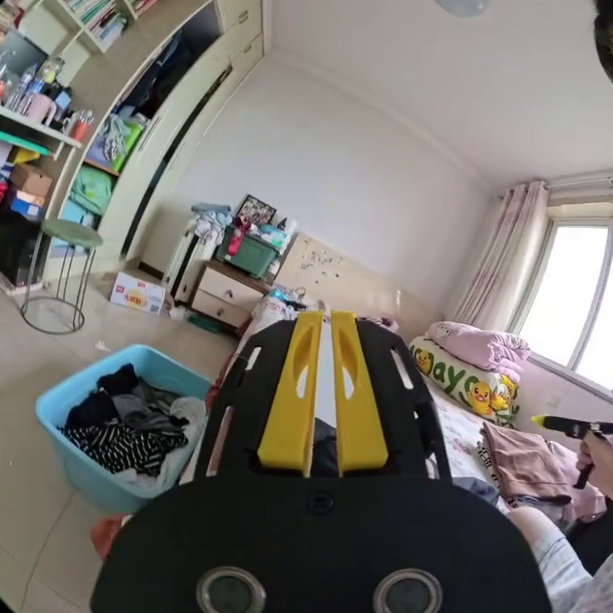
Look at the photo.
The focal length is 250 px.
Seen from the camera, the spot at pixel <242, 137> lies at a depth of 2.29 meters.
Between the spot at pixel <436, 261> and the spot at pixel <175, 426>, the lens is nearest to the spot at pixel <175, 426>.
In camera coordinates, the spot at pixel <326, 199> has a depth of 2.53 meters.
The direct distance between the spot at pixel <414, 199> and the spot at pixel <436, 261> works out to 0.81 meters.
The distance from the camera to the spot at pixel <403, 228> is 2.68 meters.
